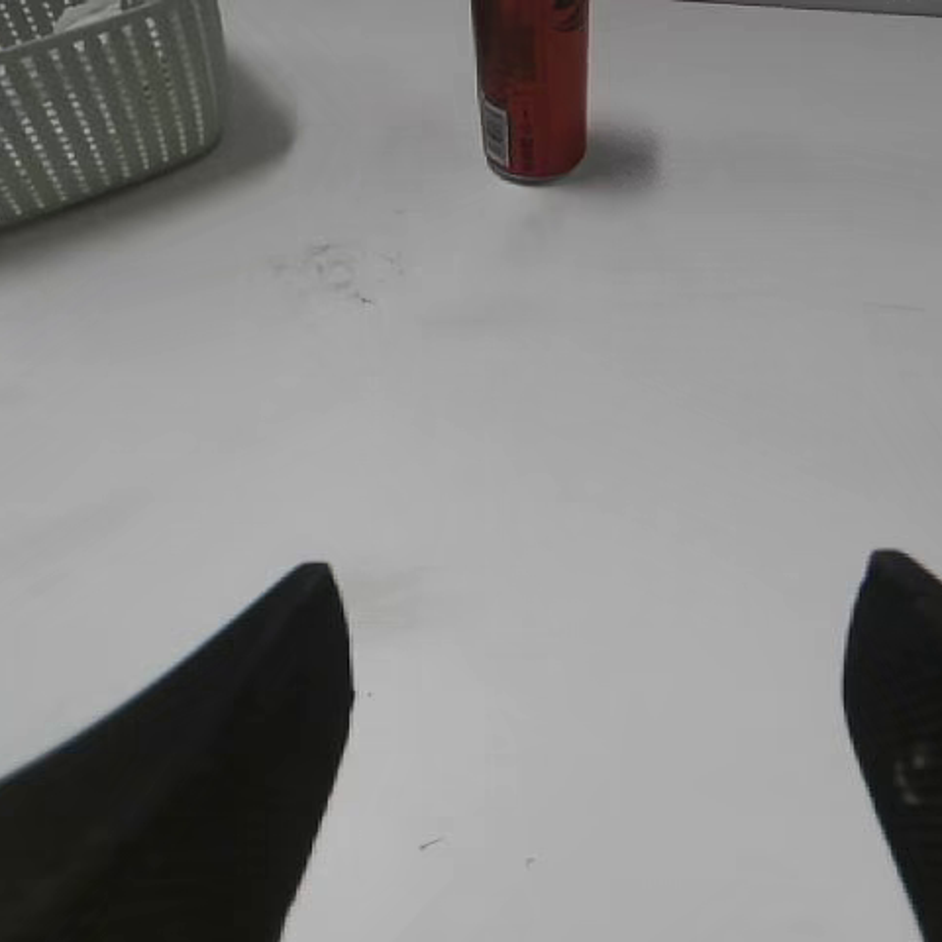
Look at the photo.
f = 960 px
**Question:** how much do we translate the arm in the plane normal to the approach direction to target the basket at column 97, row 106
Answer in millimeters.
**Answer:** left: 226 millimeters, up: 26 millimeters

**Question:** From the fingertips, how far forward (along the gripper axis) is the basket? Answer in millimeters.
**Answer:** around 376 millimeters

